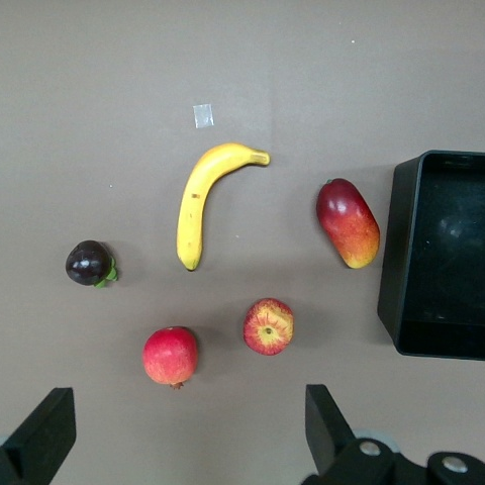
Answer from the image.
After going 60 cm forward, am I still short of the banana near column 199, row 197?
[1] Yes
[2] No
2
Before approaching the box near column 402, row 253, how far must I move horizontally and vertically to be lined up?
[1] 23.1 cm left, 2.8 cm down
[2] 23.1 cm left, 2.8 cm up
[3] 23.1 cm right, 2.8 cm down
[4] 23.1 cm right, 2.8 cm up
4
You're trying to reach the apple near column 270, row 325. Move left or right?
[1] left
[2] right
2
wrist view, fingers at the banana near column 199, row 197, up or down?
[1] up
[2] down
1
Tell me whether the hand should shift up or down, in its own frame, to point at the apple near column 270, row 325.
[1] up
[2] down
2
